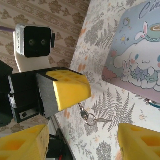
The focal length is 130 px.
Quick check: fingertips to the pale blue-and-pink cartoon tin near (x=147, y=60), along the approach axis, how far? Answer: 8.1 centimetres in the pointing direction.
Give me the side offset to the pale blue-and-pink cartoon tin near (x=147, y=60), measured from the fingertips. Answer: Roughly 7.8 centimetres right.
